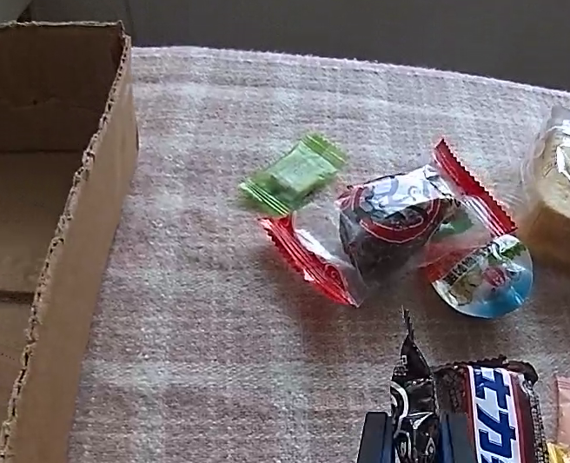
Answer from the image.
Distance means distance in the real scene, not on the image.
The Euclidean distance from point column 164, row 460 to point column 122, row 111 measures 5 inches.
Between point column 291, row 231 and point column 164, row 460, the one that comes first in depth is point column 164, row 460.
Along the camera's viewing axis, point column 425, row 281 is 8 inches out.
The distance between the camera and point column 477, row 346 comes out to 8 inches.
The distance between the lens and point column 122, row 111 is 7 inches.
